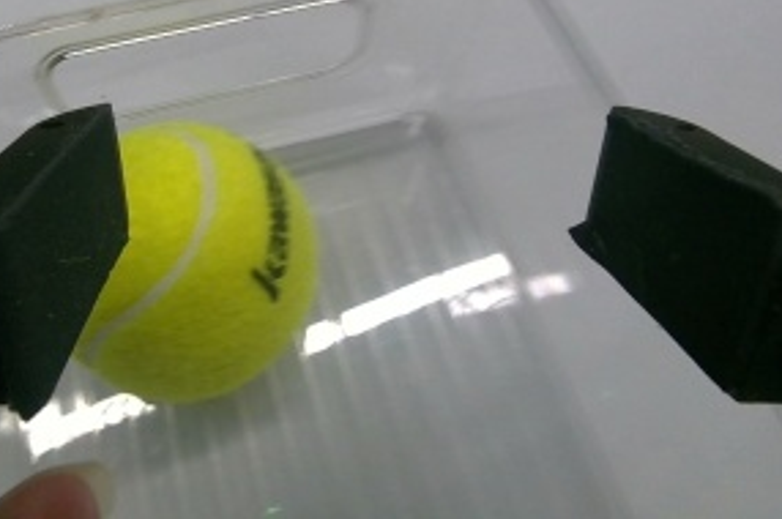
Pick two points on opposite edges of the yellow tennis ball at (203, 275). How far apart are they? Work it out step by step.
Physical size: about 6.7 cm
Endpoints: (176, 403), (234, 137)
Size in the image = sqrt((234 - 176)^2 + (403 - 137)^2) = 272 px
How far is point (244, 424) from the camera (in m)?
0.167
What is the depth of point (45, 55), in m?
0.142
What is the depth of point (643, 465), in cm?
16.2
